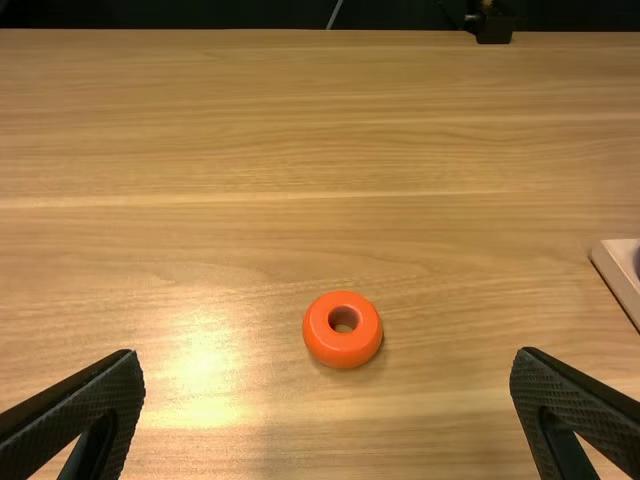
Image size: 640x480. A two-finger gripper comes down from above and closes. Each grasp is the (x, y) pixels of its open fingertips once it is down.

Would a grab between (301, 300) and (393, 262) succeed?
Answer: No

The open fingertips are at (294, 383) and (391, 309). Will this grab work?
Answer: Yes

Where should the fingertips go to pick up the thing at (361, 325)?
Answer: [[284, 328], [397, 344]]

